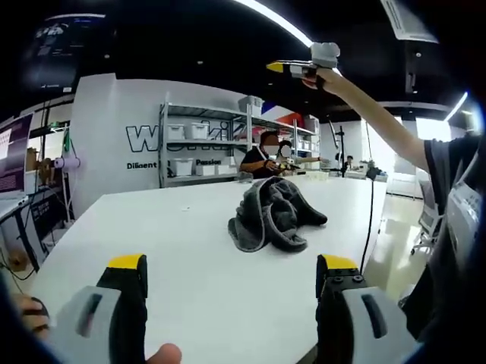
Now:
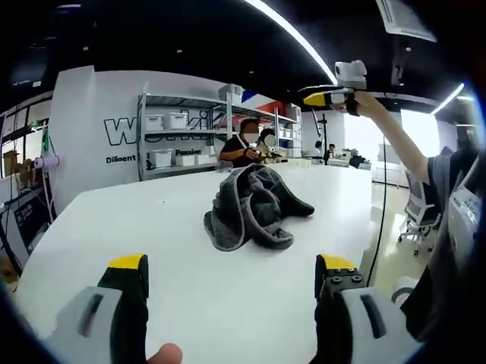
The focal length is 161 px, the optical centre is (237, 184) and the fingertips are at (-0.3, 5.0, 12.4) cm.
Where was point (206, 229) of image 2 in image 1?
[230, 233]
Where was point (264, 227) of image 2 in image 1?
[282, 232]
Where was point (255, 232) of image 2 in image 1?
[274, 236]
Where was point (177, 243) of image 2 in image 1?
[202, 244]
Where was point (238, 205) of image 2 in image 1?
[260, 212]
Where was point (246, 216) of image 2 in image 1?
[267, 222]
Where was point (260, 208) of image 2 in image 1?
[279, 216]
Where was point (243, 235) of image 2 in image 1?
[263, 238]
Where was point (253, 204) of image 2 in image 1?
[273, 212]
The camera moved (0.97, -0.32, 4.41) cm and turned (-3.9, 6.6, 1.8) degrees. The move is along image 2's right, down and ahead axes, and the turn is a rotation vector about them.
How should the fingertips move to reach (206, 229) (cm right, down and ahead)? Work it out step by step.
Match in image 1: (230, 233)
Lens distortion: small
Without the rotation = (230, 233) rotated by (3.9, -6.6, -1.8) degrees = (213, 222)
Shift in x = 213 - 206 = 7 px, too small to triangulate
Estimated depth ~ 35.8 cm
Right of the camera ~ -7.2 cm
Down from the camera ~ 10.6 cm
From the fingertips = (right, down, depth) - fingertips = (-7.2, 10.6, 35.8) - (-0.3, 5.0, 12.4) = (-6.9, 5.6, 23.4) cm
Would the fingertips close on that exact spot? no
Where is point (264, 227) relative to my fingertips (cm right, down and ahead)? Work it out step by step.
Match in image 1: (282, 232)
Lens distortion: small
Without the rotation = (282, 232) rotated by (3.9, -6.6, -1.8) degrees = (263, 218)
Shift in y = 218 - 227 = -9 px, too small to triangulate
Estimated depth ~ 29.8 cm
Right of the camera ~ 5.1 cm
Down from the camera ~ 8.4 cm
From the fingertips = (right, down, depth) - fingertips = (5.1, 8.4, 29.8) - (-0.3, 5.0, 12.4) = (5.4, 3.4, 17.4) cm
Would the fingertips close on that exact spot? no
